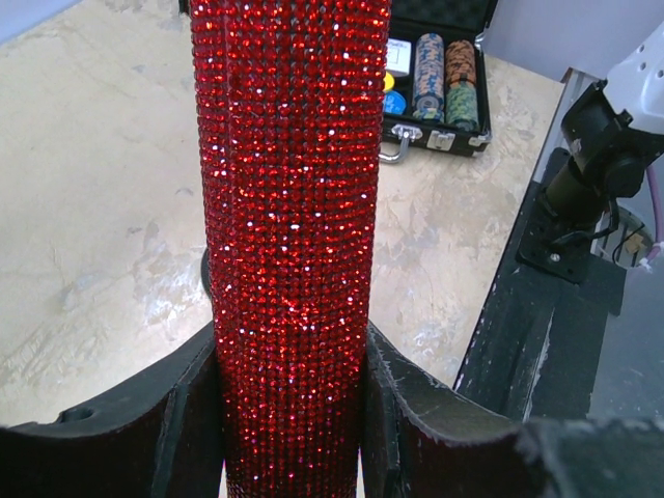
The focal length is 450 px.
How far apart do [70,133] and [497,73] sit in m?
0.599

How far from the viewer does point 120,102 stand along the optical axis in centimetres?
55.2

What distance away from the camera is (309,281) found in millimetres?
88

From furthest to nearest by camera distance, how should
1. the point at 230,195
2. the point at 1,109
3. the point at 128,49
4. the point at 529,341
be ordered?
the point at 128,49 > the point at 1,109 > the point at 529,341 > the point at 230,195

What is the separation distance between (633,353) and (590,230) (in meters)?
0.140

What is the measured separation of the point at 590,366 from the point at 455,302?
0.438 feet

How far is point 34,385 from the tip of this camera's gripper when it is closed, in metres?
0.324

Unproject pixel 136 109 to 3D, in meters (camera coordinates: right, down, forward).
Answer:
(-0.245, -0.175, 0.549)

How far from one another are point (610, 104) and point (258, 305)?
43.4 centimetres

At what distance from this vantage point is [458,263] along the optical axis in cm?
47.7

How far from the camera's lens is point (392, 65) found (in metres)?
0.616

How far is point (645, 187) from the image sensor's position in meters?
0.568

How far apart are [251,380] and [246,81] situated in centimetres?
6.0

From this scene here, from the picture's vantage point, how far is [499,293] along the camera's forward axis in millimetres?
458

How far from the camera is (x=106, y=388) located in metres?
0.363

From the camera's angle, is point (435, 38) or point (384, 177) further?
point (435, 38)

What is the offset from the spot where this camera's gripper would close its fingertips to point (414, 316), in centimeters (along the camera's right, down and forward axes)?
(9.2, 4.1, 28.8)

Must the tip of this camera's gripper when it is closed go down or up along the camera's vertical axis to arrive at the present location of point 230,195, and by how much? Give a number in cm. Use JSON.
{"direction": "up", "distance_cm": 3.6}

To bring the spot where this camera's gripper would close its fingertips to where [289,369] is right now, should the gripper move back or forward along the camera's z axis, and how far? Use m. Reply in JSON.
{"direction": "back", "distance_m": 0.054}

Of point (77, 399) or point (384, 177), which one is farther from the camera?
point (384, 177)

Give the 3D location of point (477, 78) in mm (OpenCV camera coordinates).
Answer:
(196, -231, 608)

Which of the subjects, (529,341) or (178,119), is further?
(178,119)

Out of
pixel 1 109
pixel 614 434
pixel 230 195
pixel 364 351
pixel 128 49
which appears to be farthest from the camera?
pixel 128 49

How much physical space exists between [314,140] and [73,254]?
16.87 inches

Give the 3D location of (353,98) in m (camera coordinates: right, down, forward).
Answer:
(0.004, -0.027, 0.081)

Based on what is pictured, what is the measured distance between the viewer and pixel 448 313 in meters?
0.442

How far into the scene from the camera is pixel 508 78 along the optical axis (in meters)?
0.676
